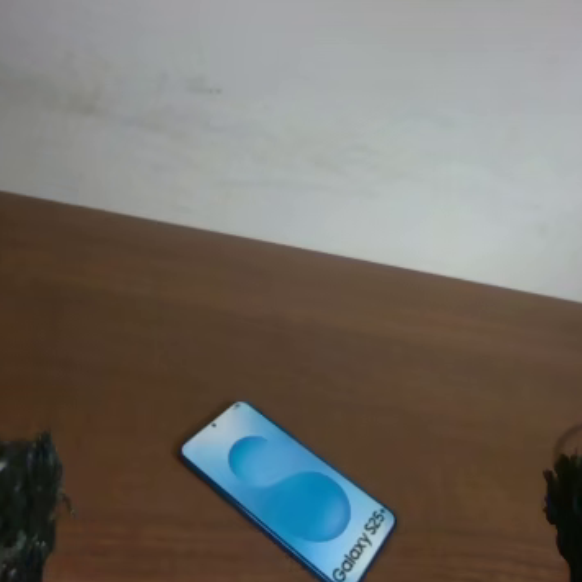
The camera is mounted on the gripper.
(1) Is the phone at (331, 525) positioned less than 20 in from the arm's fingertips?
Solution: yes
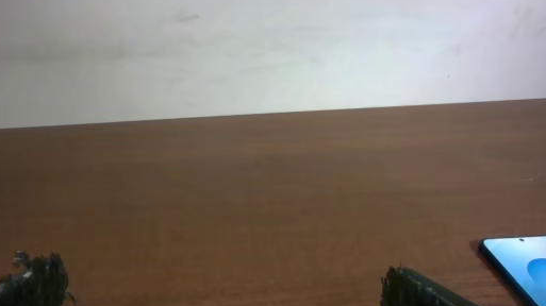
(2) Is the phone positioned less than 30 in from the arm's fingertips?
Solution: yes
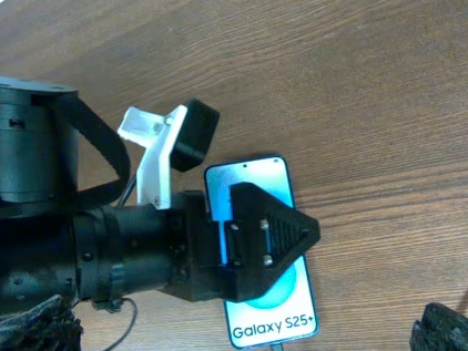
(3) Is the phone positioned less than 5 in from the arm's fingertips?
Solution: no
